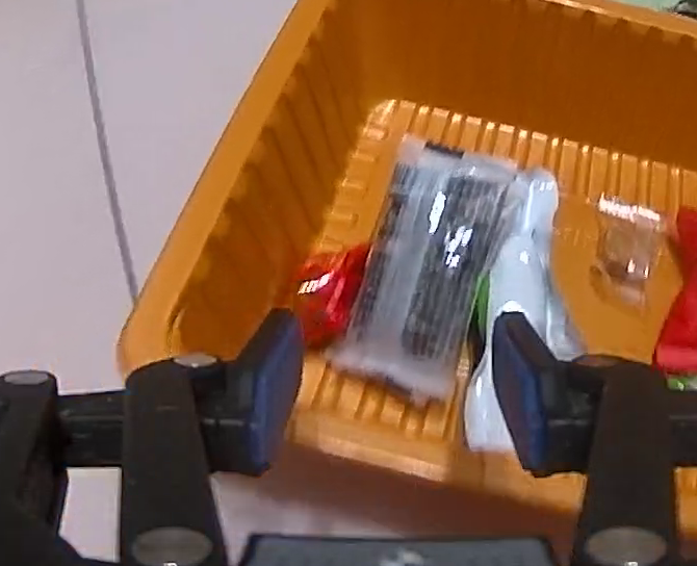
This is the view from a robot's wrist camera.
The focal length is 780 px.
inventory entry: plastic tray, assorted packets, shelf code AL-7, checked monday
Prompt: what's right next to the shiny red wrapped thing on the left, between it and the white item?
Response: a clear packet with dark contents

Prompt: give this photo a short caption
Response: gripper reaching over a tray of wrapped items

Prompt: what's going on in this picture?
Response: a black two-fingered gripper is held over an orange plastic tray containing a few wrapped packets and a white item, on a pale tiled surface.

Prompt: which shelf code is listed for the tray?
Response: AL-7

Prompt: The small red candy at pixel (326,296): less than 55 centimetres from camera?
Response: yes

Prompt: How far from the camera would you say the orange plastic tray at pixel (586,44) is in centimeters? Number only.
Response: 30.6

